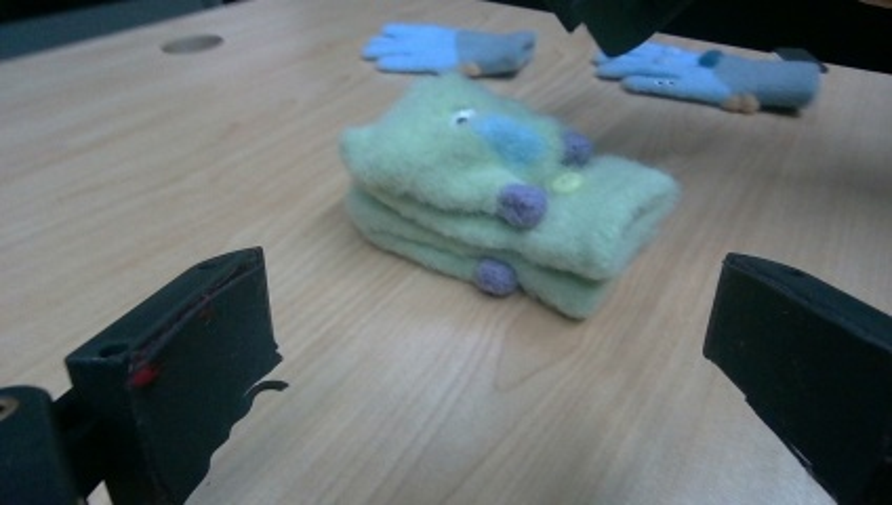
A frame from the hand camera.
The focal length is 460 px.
<question>Measure the width of the purple bobble at 493,272 from the image. (in inches) Answer in JSON.</question>
<answer>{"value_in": 0.6}</answer>
